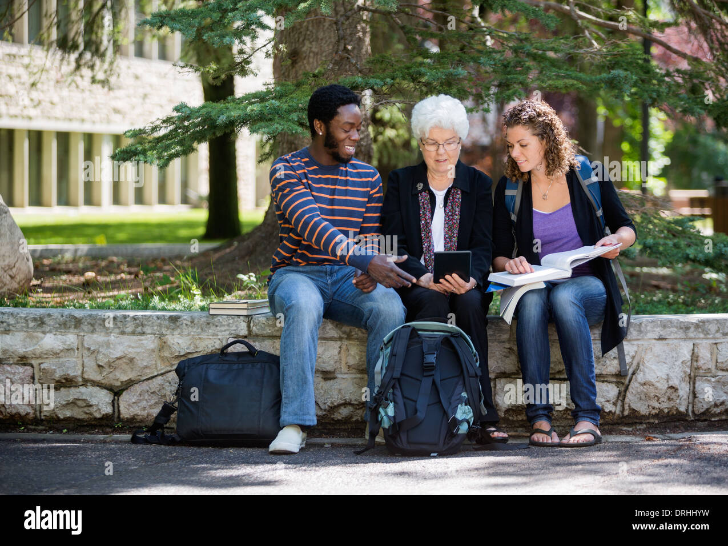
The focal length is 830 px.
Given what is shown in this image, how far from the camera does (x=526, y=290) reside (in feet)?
14.7

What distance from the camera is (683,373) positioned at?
4.91 metres

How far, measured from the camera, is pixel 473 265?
4611mm

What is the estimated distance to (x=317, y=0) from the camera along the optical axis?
5364 millimetres

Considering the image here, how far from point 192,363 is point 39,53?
659 inches

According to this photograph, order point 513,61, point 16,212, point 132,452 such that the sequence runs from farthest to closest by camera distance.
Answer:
point 16,212
point 513,61
point 132,452

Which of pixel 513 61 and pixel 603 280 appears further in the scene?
pixel 513 61

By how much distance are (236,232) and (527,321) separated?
8.18 m

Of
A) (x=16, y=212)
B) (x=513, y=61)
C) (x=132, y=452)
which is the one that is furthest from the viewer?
(x=16, y=212)

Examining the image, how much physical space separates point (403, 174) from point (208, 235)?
7.71m

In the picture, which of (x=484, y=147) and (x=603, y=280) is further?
(x=484, y=147)

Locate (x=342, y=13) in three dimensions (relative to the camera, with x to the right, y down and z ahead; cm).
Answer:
(-17, -209, 670)

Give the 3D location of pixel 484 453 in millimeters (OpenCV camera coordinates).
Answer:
(616, 920, 4244)

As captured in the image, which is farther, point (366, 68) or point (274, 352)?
point (366, 68)

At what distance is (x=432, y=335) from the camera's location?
4222mm

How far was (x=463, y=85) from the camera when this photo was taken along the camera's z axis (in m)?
6.18

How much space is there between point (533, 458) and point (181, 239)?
9719 millimetres

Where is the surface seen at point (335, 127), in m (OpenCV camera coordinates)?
(-0.16, -0.81, 4.61)

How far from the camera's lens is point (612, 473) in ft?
12.3

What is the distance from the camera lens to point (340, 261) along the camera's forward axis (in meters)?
4.65

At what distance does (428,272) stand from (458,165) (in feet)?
2.16

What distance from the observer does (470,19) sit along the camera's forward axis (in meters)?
7.06

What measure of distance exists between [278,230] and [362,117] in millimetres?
1577
